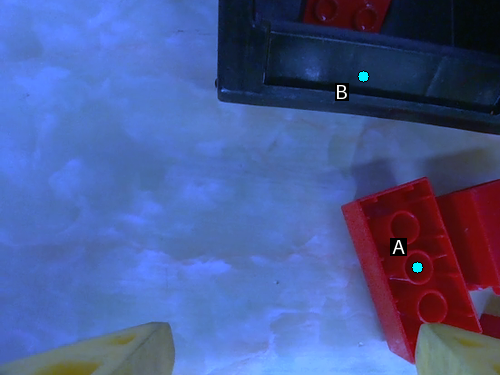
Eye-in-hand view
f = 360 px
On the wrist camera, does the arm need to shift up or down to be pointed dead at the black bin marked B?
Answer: Up.
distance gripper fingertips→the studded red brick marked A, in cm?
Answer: About 6.5 cm.
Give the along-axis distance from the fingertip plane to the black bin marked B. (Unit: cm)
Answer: About 6.2 cm.
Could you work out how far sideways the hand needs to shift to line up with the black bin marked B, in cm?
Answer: 2.3 cm to the right.
